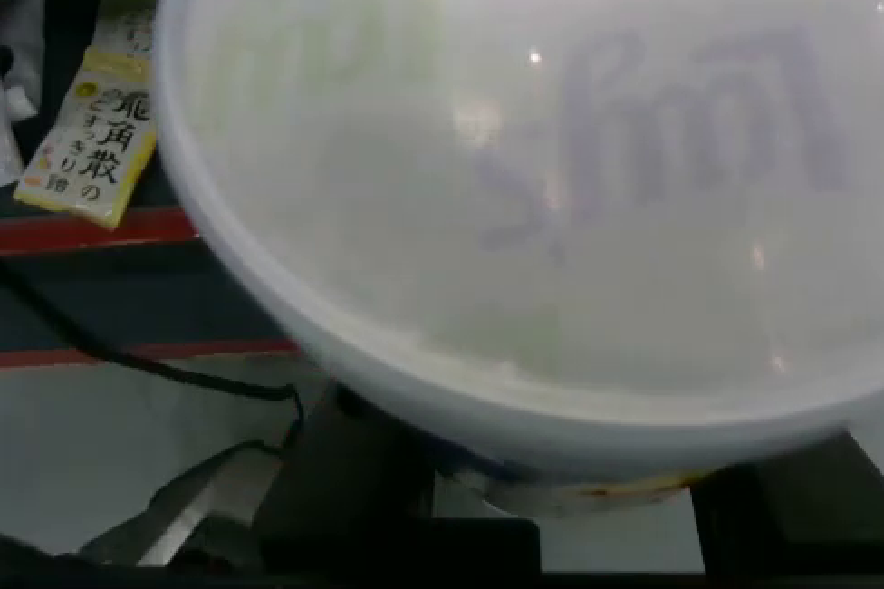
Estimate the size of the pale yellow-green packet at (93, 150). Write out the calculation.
Actual size ≈ 18.4 cm
Edges: (65, 210), (138, 58)
Size in pixels = √((138 - 65)² + (210 - 58)²) = 169 px
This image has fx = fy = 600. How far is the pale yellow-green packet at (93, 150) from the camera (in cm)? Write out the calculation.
Distance from the camera = focal length × actual size / size in pixels = 600 × 18.4 / 169 = 65.3 cm
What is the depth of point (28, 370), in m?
1.069
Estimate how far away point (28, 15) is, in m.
0.681
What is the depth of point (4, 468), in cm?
103.5
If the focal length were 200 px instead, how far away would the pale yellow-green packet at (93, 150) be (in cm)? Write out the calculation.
Distance from the camera = focal length × actual size / size in pixels = 200 × 18.4 / 169 = 21.8 cm
